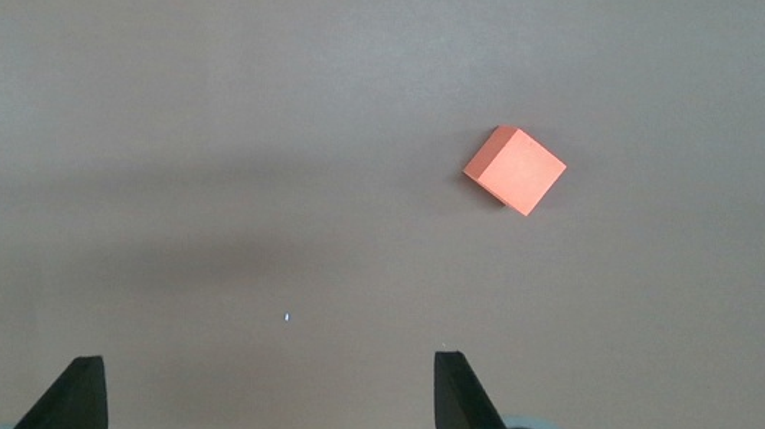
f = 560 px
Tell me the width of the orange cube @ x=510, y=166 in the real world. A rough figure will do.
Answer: 7 centimeters
